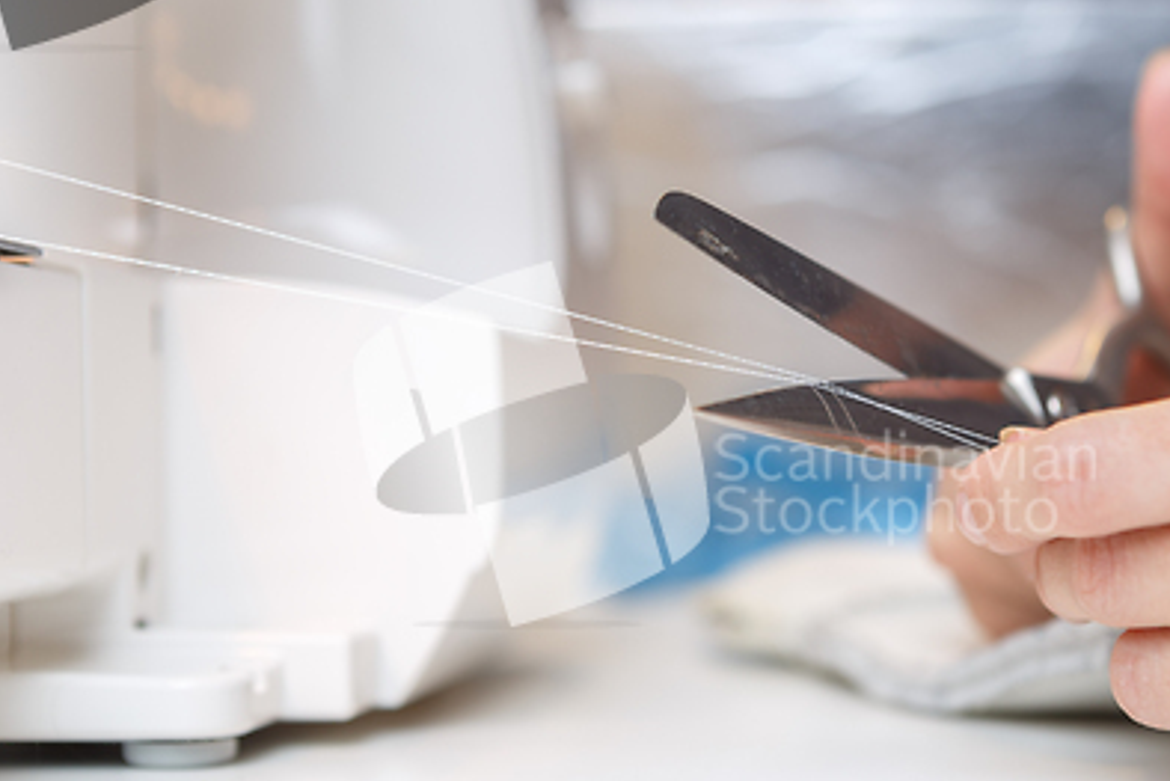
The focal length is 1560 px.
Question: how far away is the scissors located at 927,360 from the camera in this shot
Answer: Approximately 36.0 centimeters.

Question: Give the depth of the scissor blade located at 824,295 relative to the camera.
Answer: Approximately 34.1 centimeters.

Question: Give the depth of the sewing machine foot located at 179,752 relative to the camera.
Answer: Approximately 35.7 centimeters.

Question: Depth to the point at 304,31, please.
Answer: Approximately 40.2 centimeters.

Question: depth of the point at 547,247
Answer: Approximately 41.7 centimeters.

